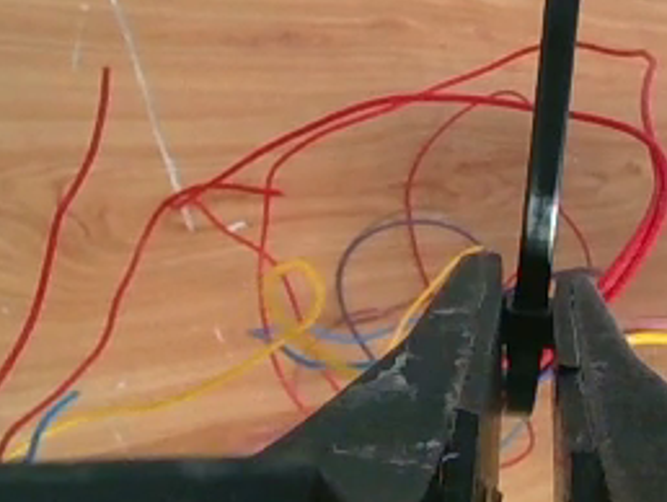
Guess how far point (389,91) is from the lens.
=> Approx. 50.5 centimeters.
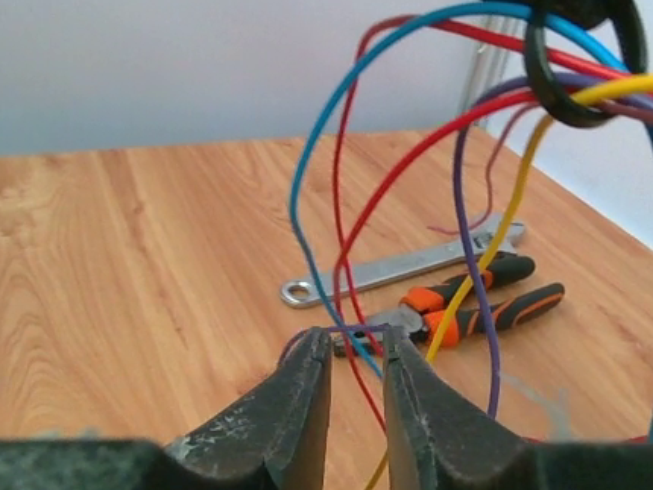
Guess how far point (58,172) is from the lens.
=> Approx. 52.5 centimeters.
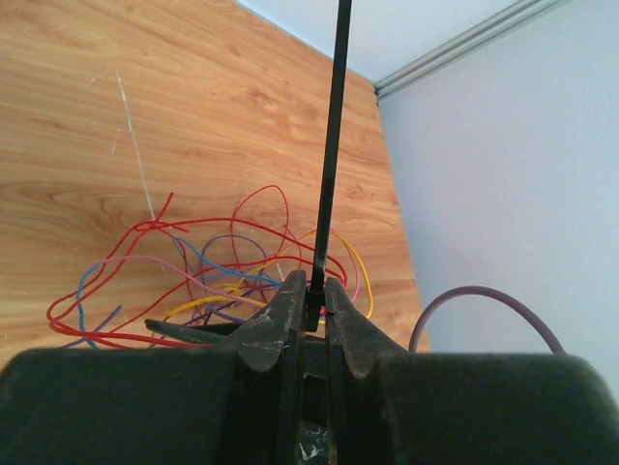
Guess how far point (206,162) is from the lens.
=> Approx. 45.3 centimeters.
